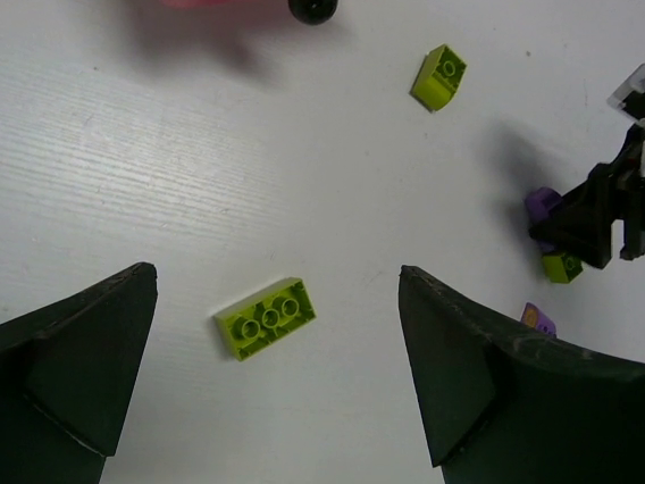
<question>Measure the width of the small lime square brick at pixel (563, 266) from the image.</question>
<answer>38mm</answer>
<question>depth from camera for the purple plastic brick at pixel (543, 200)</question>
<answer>455mm</answer>
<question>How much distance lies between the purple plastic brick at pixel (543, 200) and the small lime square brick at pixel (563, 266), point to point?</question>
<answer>71mm</answer>
